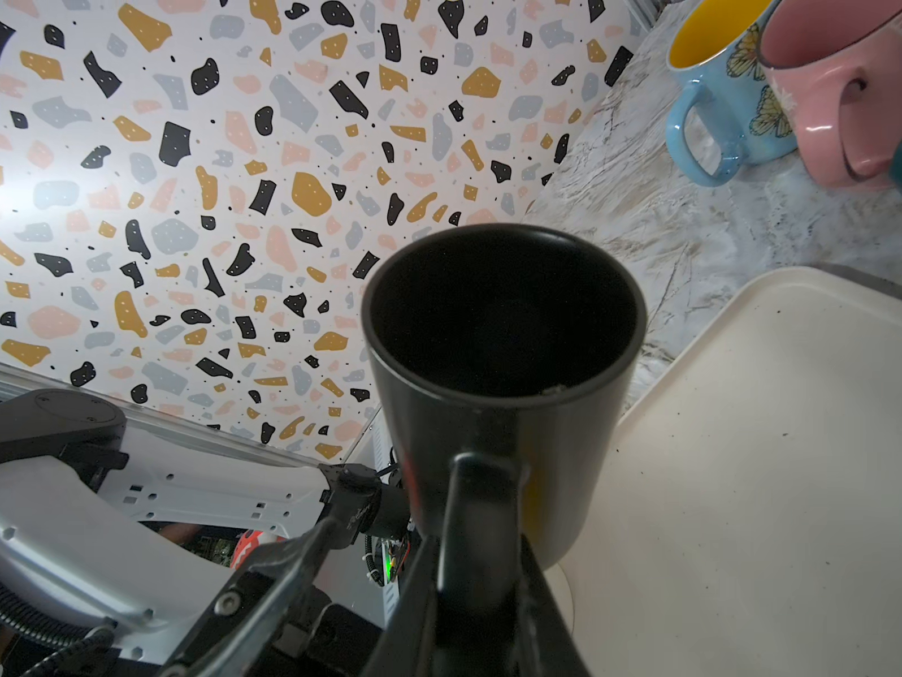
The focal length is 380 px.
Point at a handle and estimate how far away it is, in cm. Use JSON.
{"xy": [695, 95], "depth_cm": 29.4}
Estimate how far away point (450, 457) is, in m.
0.093
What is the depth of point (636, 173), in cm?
47.0
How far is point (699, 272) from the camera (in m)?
0.345
